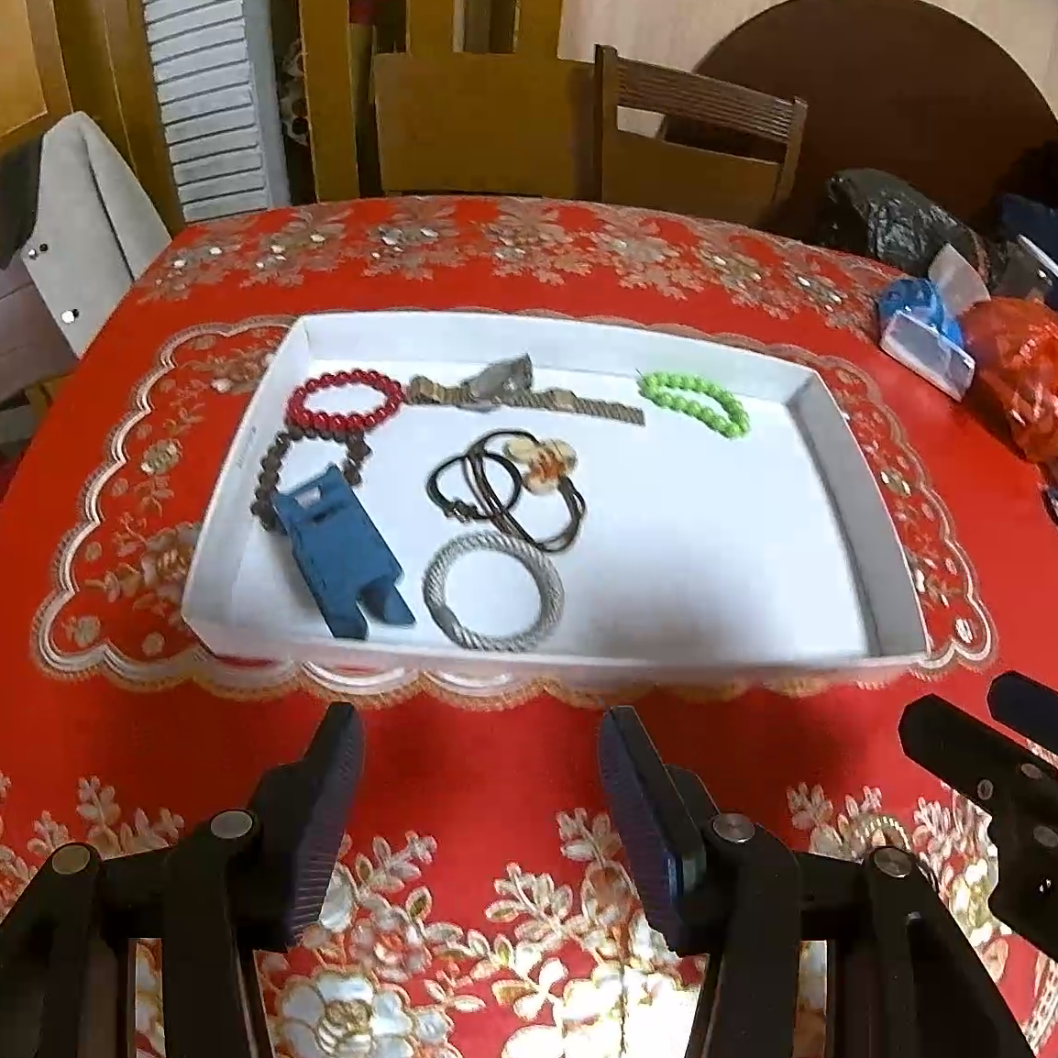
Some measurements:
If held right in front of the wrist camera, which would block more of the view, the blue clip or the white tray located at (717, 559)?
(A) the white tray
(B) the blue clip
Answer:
(A)
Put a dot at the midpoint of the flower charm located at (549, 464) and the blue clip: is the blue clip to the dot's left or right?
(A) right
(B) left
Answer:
(B)
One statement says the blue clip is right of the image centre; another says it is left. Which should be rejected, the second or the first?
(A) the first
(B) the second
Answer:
(A)
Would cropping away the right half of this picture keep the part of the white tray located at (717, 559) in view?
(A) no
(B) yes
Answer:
(A)
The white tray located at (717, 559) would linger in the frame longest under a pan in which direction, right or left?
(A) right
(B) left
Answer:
(A)
